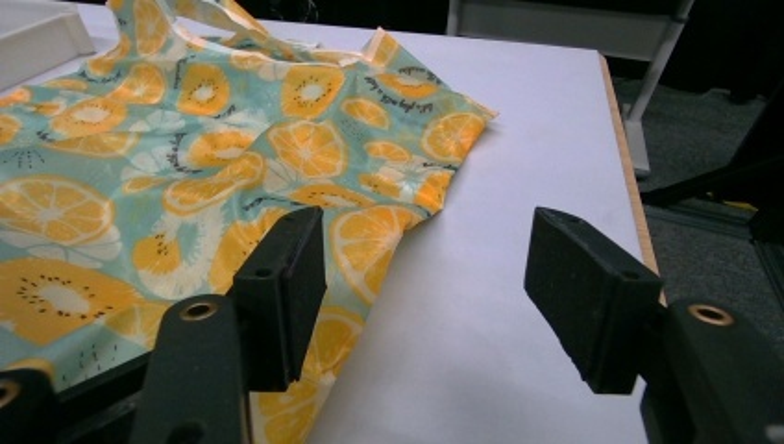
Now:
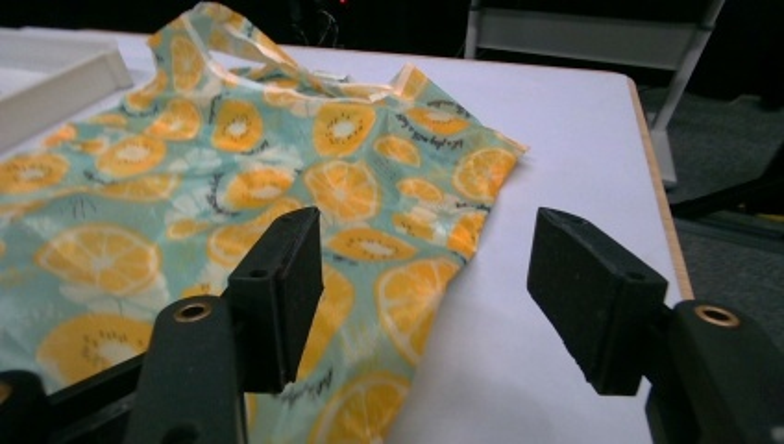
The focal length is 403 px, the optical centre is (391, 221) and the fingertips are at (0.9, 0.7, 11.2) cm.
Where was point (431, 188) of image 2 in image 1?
[399, 150]
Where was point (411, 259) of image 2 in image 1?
[371, 206]
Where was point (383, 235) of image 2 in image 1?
[347, 191]
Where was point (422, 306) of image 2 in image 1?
[378, 246]
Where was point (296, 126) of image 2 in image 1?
[264, 90]
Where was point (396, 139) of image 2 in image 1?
[365, 101]
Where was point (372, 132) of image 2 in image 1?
[340, 93]
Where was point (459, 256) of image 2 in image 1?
[423, 209]
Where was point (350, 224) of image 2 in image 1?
[314, 181]
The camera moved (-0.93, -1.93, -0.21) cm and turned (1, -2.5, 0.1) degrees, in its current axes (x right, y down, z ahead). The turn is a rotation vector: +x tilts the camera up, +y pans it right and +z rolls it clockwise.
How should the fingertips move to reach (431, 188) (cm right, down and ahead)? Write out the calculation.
In image 1: (399, 150)
Lens distortion: small
With the camera's turn undone = (399, 150) rotated by (-1, 2.5, -0.1) degrees = (416, 157)
Shift in y = 157 - 188 = -31 px
Pixels from centre = 157 - 221 = -64 px
Depth = (focal length * move down - pixels from centre * move ahead) / shift = (403 * (-1.93) - (-64) * (-0.21)) / (-31) = (-777.79 - 13.44) / (-31) = -791.23 / (-31) = 25.5 cm
Right of the camera = (x - centre x) * depth / focal length = (431 - 391) * 25.5 / 403 = 2.5 cm
Down from the camera = (y - centre y) * depth / focal length = (188 - 221) * 25.5 / 403 = -2.1 cm
Offset = (right, down, depth) - fingertips = (2.5, -2.1, 25.5) - (0.9, 0.7, 11.2) = (1.6, -2.8, 14.3) cm
Would closing now pinch that exact spot? no
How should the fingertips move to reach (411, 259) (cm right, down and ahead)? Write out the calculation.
In image 1: (371, 206)
Lens distortion: small
With the camera's turn undone = (371, 206) rotated by (-1, 2.5, -0.1) degrees = (389, 213)
Shift in y = 213 - 259 = -46 px
Pixels from centre = 213 - 221 = -8 px
Depth = (focal length * move down - pixels from centre * move ahead) / shift = (403 * (-1.93) - (-8) * (-0.21)) / (-46) = (-777.79 - 1.68) / (-46) = -779.47 / (-46) = 16.9 cm
Right of the camera = (x - centre x) * depth / focal length = (411 - 391) * 16.9 / 403 = 0.8 cm
Down from the camera = (y - centre y) * depth / focal length = (259 - 221) * 16.9 / 403 = 1.6 cm
Offset = (right, down, depth) - fingertips = (0.8, 1.6, 16.9) - (0.9, 0.7, 11.2) = (-0.1, 0.9, 5.7) cm
Would closing now pinch that exact spot? no
